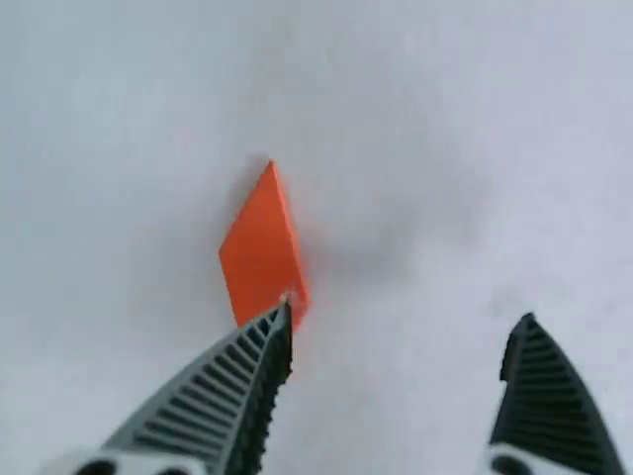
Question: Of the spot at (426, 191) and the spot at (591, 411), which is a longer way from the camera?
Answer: The spot at (426, 191)

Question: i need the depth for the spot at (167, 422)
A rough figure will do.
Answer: 83 millimetres

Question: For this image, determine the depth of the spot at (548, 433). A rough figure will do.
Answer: 82 millimetres

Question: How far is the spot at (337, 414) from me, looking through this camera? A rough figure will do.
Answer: 148 millimetres

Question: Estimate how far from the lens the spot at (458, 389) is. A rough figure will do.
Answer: 145 millimetres

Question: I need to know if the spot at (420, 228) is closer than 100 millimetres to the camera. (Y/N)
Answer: N

